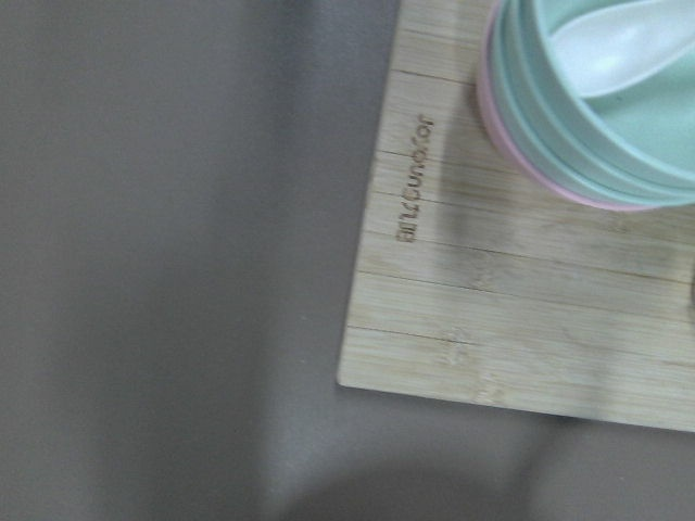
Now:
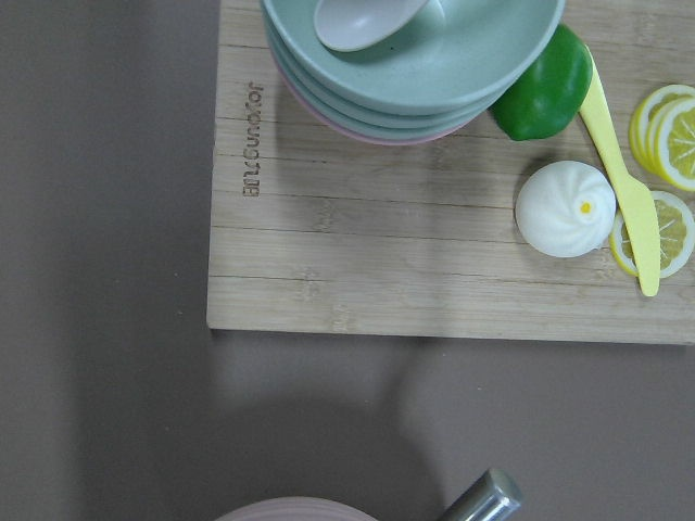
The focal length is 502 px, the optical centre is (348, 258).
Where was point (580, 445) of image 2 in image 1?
out of view
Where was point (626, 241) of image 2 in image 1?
out of view
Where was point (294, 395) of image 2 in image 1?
[419, 466]
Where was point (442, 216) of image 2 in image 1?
[613, 285]
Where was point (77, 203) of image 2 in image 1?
[205, 227]
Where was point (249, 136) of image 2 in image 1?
[411, 174]
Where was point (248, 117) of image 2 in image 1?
[413, 154]
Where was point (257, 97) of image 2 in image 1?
[426, 132]
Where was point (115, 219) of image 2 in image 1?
[245, 250]
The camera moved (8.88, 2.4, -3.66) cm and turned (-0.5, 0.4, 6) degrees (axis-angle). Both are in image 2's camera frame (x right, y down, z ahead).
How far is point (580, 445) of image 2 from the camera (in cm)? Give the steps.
Match in image 1: out of view, so can't triangulate
Depth by eye ≈ 35.2 cm
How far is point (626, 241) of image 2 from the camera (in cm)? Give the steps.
Match in image 1: out of view, so can't triangulate
Depth by eye ≈ 33.0 cm
